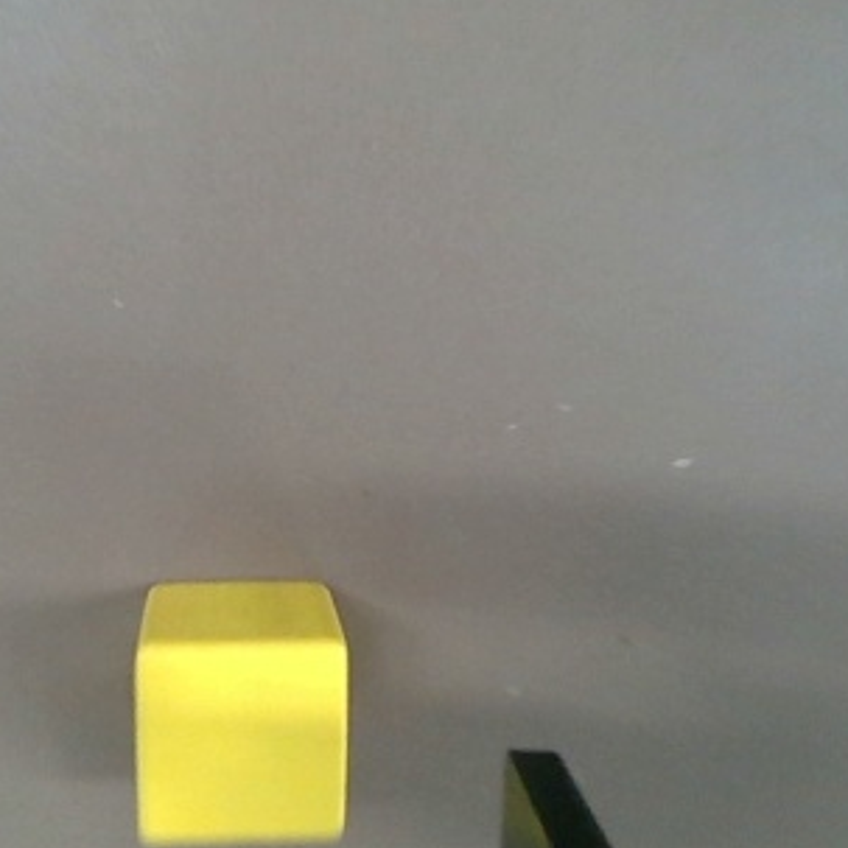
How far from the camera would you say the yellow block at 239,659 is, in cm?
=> 24.3
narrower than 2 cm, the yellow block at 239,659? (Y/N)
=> N
